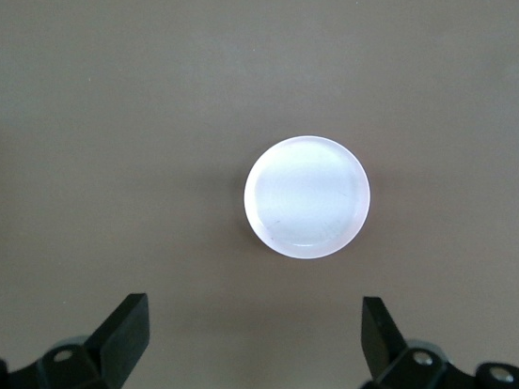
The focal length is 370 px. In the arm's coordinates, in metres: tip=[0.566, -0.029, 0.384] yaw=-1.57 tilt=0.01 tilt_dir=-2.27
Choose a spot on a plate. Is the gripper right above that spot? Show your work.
Plate: at (306, 189)
Spot straight below the gripper: (270, 181)
Offset right in the picture ≈ 0.053 m
Offset up in the picture ≈ -0.013 m
Picture right, in the arm's axes = (cos(yaw), sin(yaw)) = (cos(-1.57), sin(-1.57)) = (0.001, -1.000)
Picture up, in the arm's axes = (-sin(yaw), cos(yaw)) = (1.000, 0.001)
Move = offset right × picture right + offset up × picture up = 0.053 × (0.001, -1.000) + (-0.013) × (1.000, 0.001) = (-0.013, -0.053) m
Goal = tip + move = (0.566, -0.029) + (-0.013, -0.053) = (0.553, -0.082) m
Length of the move = √((-0.013)² + (-0.053)²) = 0.055 m
Lined up (within 0.02 m)? 0.055 ≥ 0.02, so no
